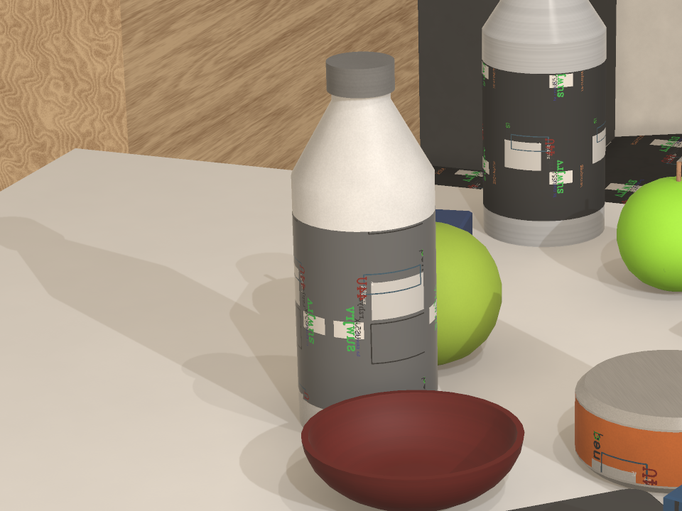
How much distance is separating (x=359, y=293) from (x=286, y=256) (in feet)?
0.884

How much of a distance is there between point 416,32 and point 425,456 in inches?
74.66

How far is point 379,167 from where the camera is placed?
104.8cm

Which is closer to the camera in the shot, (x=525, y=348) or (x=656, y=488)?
(x=656, y=488)

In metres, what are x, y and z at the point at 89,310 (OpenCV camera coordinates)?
(-0.130, 0.028, 1.256)

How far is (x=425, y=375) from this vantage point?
1087 mm

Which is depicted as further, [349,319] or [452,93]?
[452,93]

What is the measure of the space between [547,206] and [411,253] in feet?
0.898

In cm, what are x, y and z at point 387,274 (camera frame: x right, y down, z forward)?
(2.0, 0.8, 105.9)

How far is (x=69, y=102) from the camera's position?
89.30 inches

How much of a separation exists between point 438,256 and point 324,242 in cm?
9.7

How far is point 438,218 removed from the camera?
1.307m

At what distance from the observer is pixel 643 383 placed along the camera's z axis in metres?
1.052

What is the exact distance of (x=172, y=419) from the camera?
3.666 feet

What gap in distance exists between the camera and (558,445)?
1.079 metres

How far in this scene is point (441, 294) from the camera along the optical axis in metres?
1.133

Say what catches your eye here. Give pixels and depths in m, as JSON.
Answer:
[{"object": "bowl", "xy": [413, 448], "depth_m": 1.064}]

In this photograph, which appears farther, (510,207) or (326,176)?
(510,207)
